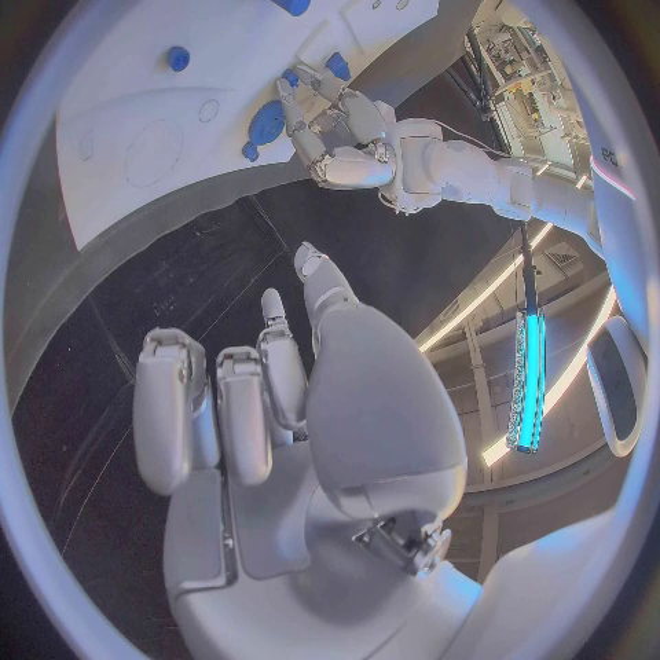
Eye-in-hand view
greater camera distance (point x=403, y=314, point x=249, y=165): point x=403, y=314
which nearer point x=256, y=272 or point x=195, y=186: point x=195, y=186
larger camera distance point x=189, y=260 or point x=370, y=208: point x=370, y=208
point x=257, y=228 range from camera: 36.1 inches
point x=370, y=208 to point x=403, y=314 straight line: 20.6 inches
est. distance point x=256, y=272 to point x=257, y=228: 8.6 inches
